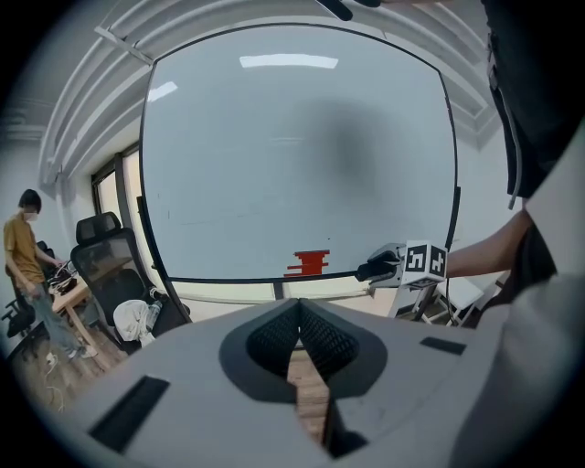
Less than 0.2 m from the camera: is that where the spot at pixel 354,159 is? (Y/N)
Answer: N
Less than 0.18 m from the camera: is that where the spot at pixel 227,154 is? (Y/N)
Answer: N
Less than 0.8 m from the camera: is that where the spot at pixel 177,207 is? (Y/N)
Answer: Y
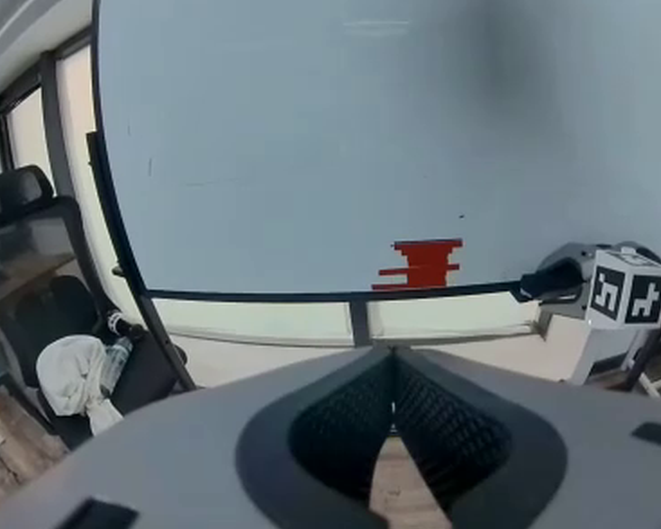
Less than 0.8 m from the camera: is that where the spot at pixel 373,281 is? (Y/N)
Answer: Y
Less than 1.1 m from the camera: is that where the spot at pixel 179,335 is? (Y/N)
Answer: N
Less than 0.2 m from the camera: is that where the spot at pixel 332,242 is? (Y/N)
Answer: N
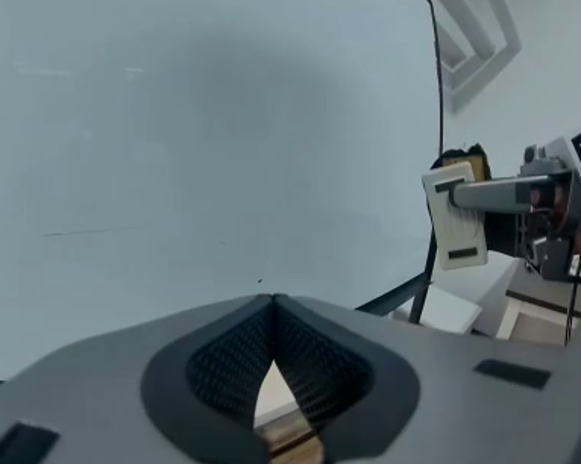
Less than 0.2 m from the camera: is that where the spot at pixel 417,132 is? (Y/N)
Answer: N
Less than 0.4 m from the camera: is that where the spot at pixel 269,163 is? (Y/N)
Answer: Y
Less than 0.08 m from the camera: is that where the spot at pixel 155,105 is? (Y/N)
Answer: N
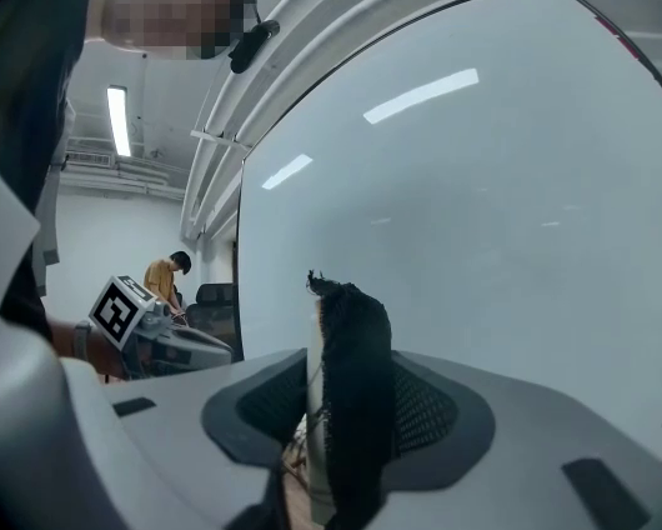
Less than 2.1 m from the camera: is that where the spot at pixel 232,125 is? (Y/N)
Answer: Y
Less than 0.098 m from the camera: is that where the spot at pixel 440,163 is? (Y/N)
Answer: N
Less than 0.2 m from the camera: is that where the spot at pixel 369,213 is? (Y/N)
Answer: N
